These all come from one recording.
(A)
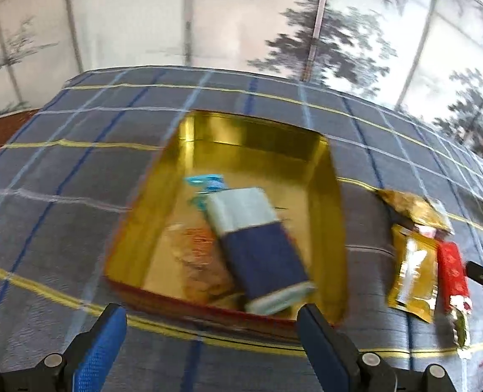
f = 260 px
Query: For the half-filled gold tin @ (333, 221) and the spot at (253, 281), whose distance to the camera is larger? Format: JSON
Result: {"answer": "half-filled gold tin @ (333, 221)"}
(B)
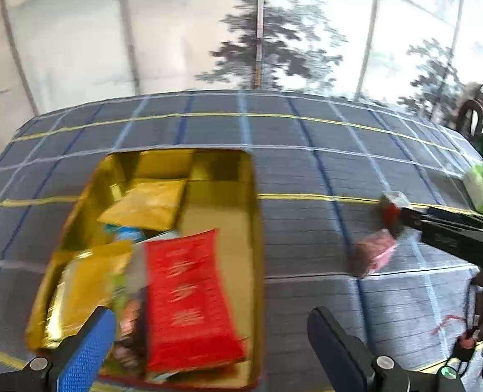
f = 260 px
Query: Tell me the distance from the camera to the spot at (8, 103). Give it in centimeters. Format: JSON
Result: {"answer_cm": 78.9}
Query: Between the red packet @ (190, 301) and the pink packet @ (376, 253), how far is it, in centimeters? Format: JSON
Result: {"answer_cm": 17.5}
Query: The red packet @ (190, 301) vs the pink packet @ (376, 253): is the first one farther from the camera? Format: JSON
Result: {"answer": false}
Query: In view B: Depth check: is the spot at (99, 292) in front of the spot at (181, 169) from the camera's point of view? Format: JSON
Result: {"answer": true}
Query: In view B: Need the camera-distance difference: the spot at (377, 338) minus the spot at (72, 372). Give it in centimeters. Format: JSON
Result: {"answer_cm": 13.2}
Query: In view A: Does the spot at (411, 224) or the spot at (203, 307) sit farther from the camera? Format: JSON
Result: {"answer": "spot at (411, 224)"}
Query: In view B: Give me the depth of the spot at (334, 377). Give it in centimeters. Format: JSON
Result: {"answer_cm": 7.0}
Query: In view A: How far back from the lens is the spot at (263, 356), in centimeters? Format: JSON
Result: {"answer_cm": 17.2}
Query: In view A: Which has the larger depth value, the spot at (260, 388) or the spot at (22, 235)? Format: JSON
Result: {"answer": "spot at (22, 235)"}
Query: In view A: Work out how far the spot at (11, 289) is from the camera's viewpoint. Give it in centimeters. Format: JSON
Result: {"answer_cm": 16.7}
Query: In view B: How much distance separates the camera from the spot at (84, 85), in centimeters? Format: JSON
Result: {"answer_cm": 88.3}
